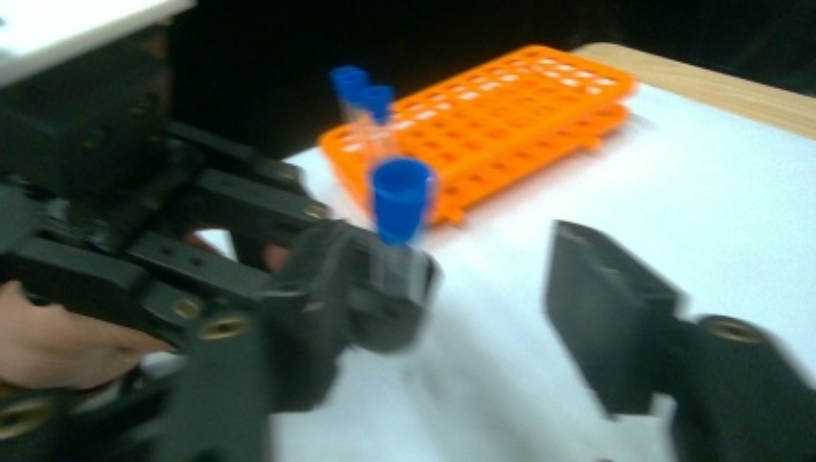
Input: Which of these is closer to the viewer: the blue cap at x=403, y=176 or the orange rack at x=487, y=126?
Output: The blue cap
